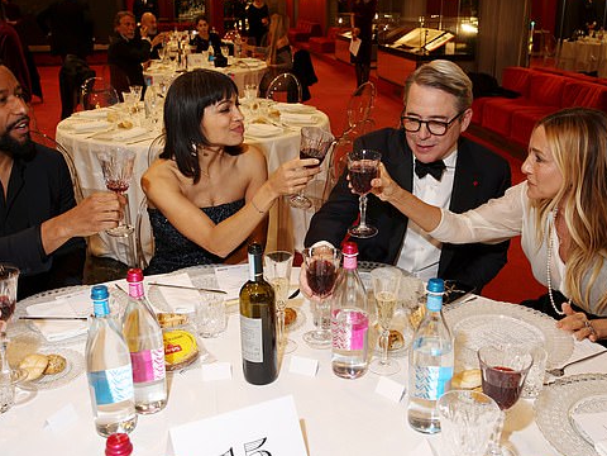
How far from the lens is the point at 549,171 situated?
2.15 m

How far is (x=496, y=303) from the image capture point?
1959 mm

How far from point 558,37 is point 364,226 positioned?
31.0 ft

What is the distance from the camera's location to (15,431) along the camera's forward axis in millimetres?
1368

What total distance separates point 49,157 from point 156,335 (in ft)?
5.60

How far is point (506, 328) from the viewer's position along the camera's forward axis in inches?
70.8

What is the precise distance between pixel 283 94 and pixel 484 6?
359 centimetres

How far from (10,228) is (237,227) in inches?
40.5

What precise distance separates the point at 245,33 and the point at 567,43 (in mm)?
11531

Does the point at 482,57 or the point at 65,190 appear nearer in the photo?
the point at 65,190

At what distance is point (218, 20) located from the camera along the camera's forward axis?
20813 mm

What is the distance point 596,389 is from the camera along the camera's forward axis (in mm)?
1506

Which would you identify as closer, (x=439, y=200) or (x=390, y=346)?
(x=390, y=346)

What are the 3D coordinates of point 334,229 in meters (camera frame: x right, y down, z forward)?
(0.14, 0.01, 2.76)

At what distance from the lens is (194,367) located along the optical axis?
1611mm

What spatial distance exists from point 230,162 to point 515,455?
199 cm

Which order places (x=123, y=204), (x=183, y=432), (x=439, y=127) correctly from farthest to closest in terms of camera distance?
(x=439, y=127) > (x=123, y=204) > (x=183, y=432)

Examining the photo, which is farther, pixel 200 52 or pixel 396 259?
pixel 200 52

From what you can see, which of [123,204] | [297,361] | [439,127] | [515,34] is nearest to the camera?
[297,361]

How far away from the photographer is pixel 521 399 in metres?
1.48

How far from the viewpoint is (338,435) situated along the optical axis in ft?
4.47

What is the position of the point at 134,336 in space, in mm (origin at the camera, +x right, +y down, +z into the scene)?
(-393, 252, 1455)

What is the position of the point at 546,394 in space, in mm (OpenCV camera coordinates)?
(573, 392, 1483)
